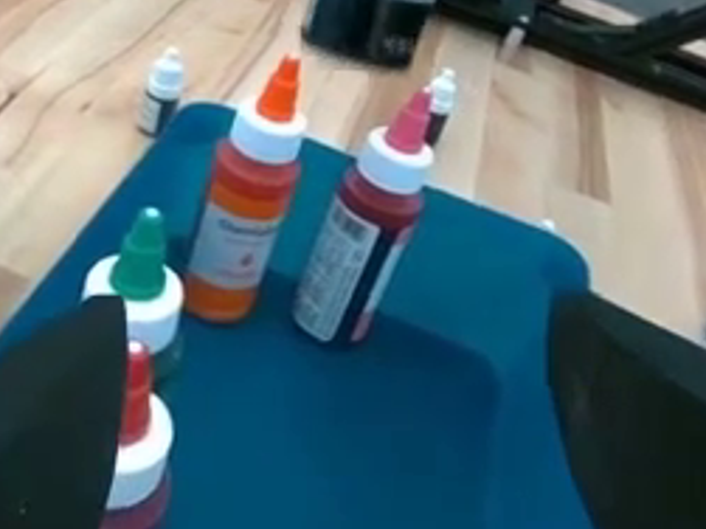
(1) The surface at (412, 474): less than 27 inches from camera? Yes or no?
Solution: Yes.
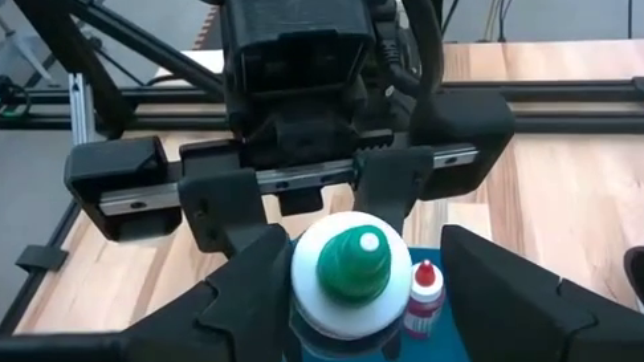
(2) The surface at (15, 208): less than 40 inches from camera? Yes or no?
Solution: No.
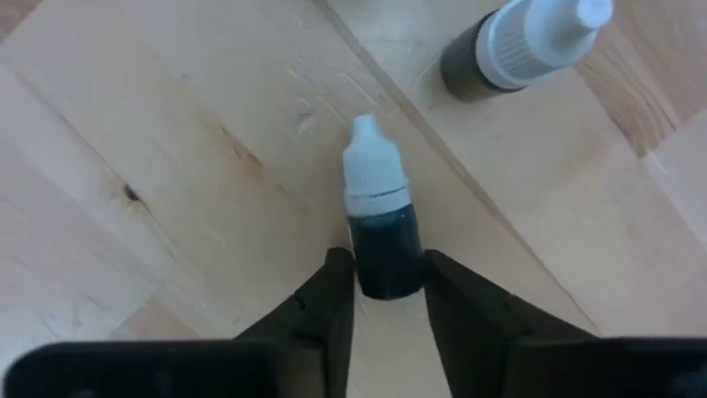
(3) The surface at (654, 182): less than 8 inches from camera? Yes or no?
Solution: Yes.
